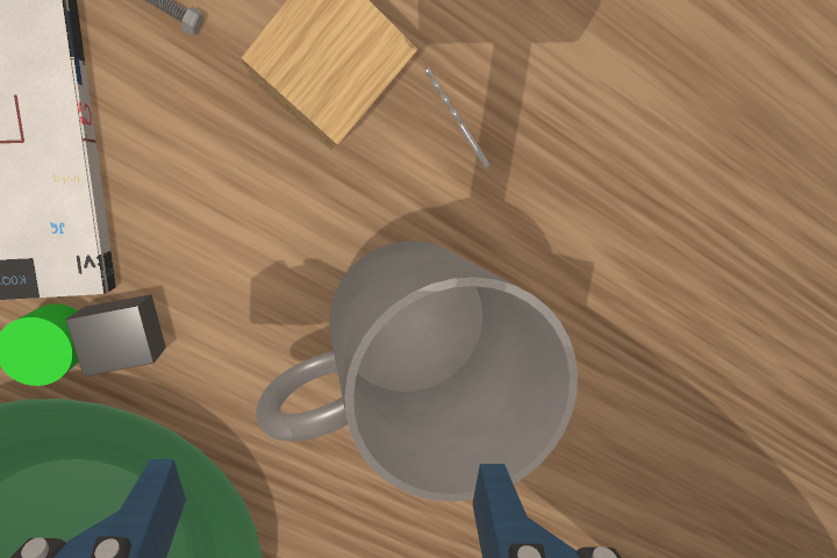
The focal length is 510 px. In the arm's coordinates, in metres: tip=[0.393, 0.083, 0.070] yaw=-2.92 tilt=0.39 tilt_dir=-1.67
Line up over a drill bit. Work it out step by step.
Drill bit: pixel (460, 123)
Where the gripper would land: (313, 327)
Gap right in the image ≈ 0.071 m
Gap up in the image ≈ 0.101 m
Image right, in the arm's axes = (cos(yaw), sin(yaw)) = (cos(-2.92), sin(-2.92)) = (-0.976, -0.220)
Image up, in the arm's axes = (-sin(yaw), cos(yaw)) = (0.220, -0.976)
Move = gap right × image right + gap up × image up = 0.071 × (-0.976, -0.220) + 0.101 × (0.220, -0.976) = (-0.047, -0.114) m
Target = tip + move = (0.393, 0.083) + (-0.047, -0.114) = (0.346, -0.031) m
Length of the move = √((-0.047)² + (-0.114)²) = 0.123 m
Lined up to begin with (within 0.02 m)? 0.123 ≥ 0.02, so no
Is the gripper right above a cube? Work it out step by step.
Cube: pixel (327, 62)
Where the gripper would land: (313, 327)
Gap right in the image ≈ 0.005 m
Gap up in the image ≈ 0.118 m
Image right, in the arm's axes = (cos(yaw), sin(yaw)) = (cos(-2.92), sin(-2.92)) = (-0.976, -0.220)
Image up, in the arm's axes = (-sin(yaw), cos(yaw)) = (0.220, -0.976)
Move = gap right × image right + gap up × image up = 0.005 × (-0.976, -0.220) + 0.118 × (0.220, -0.976) = (0.021, -0.116) m
Target = tip + move = (0.393, 0.083) + (0.021, -0.116) = (0.414, -0.033) m
Length of the move = √(0.021² + (-0.116)²) = 0.118 m
Lined up (within 0.02 m)? 0.118 ≥ 0.02, so no
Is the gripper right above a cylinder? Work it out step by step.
Cylinder: pixel (37, 345)
Where the gripper would land: (313, 327)
Gap right in the image ≈ -0.120 m
Gap up in the image ≈ 0.003 m
Image right, in the arm's axes = (cos(yaw), sin(yaw)) = (cos(-2.92), sin(-2.92)) = (-0.976, -0.220)
Image up, in the arm's axes = (-sin(yaw), cos(yaw)) = (0.220, -0.976)
Move = gap right × image right + gap up × image up = -0.120 × (-0.976, -0.220) + 0.003 × (0.220, -0.976) = (0.118, 0.023) m
Target = tip + move = (0.393, 0.083) + (0.118, 0.023) = (0.511, 0.106) m
Length of the move = √(0.118² + 0.023²) = 0.120 m
Lined up (within 0.02 m)? 0.120 ≥ 0.02, so no
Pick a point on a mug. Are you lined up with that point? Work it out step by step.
Mug: pixel (435, 372)
Where the gripper would land: (313, 327)
Gap right in the image ≈ 0.063 m
Gap up in the image ≈ -0.024 m
Image right, in the arm's axes = (cos(yaw), sin(yaw)) = (cos(-2.92), sin(-2.92)) = (-0.976, -0.220)
Image up, in the arm's axes = (-sin(yaw), cos(yaw)) = (0.220, -0.976)
Move = gap right × image right + gap up × image up = 0.063 × (-0.976, -0.220) + (-0.024) × (0.220, -0.976) = (-0.067, 0.010) m
Target = tip + move = (0.393, 0.083) + (-0.067, 0.010) = (0.326, 0.093) m
Length of the move = √((-0.067)² + 0.010²) = 0.068 m
Lined up (within 0.02 m)? 0.068 ≥ 0.02, so no
